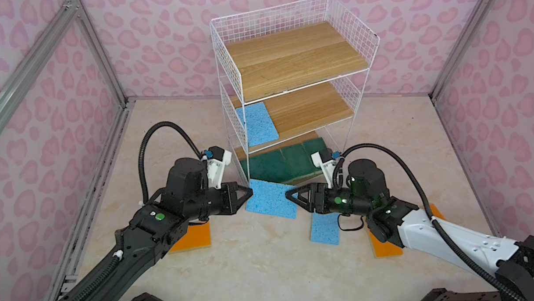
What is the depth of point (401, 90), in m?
1.259
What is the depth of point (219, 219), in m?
0.936
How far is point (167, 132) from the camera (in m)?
1.137
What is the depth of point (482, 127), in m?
1.028
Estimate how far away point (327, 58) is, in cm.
73.4
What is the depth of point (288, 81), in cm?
68.5
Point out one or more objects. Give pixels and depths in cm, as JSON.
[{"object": "blue sponge", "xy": [260, 127], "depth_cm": 80.4}]
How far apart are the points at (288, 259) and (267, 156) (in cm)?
31.0
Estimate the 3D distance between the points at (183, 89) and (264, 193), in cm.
63.2
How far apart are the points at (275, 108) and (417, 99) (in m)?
0.674
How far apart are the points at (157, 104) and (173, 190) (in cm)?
69.6
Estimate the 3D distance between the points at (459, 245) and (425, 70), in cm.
83.9
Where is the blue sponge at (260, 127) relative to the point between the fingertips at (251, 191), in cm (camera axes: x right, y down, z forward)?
2.2, -15.2, 3.0
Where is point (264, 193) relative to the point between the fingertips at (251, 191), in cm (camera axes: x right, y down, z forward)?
3.1, 0.5, 0.2
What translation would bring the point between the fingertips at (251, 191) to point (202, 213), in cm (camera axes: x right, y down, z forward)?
-9.4, 1.9, -11.8
